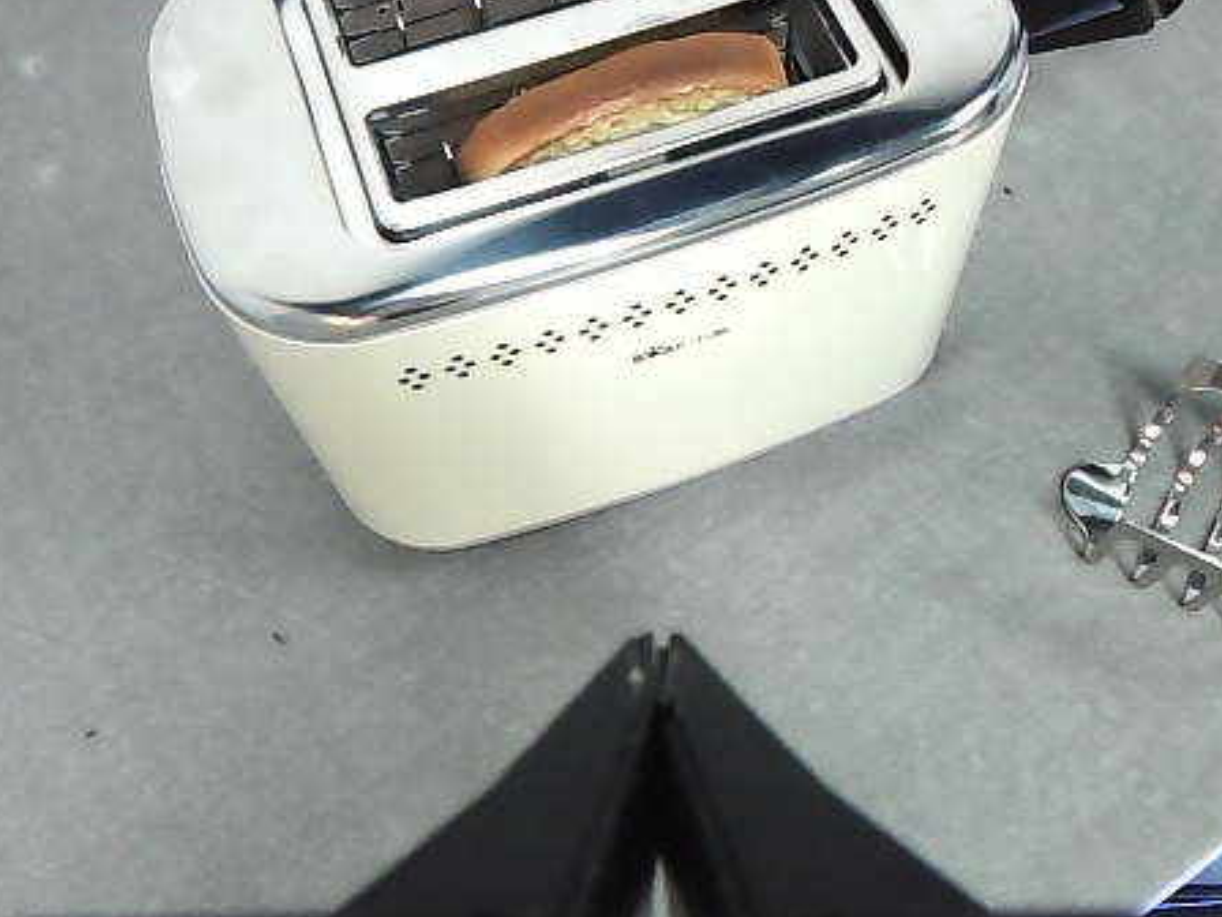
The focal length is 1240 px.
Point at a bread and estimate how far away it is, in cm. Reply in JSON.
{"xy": [656, 83], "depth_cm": 34.8}
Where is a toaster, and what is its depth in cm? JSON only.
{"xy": [541, 342], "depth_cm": 34.7}
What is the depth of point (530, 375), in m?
0.36
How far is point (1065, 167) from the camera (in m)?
0.55
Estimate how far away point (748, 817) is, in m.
0.09
